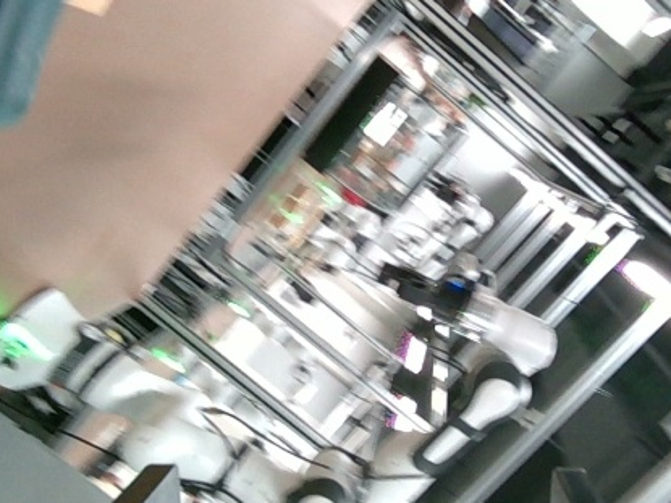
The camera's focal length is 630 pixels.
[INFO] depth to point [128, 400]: 121.7 cm
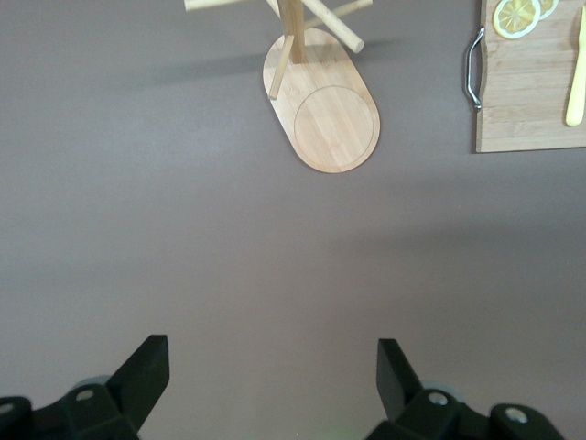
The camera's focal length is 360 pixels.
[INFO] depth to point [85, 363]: 63.5 cm
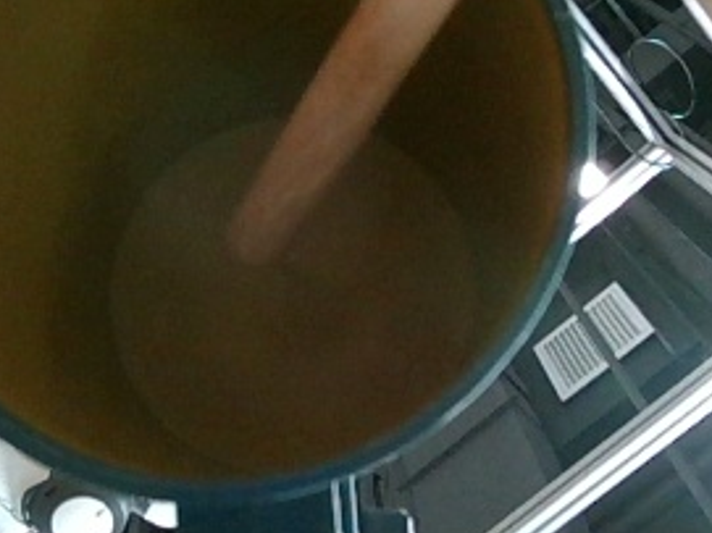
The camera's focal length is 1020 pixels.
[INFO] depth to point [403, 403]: 12.8 cm
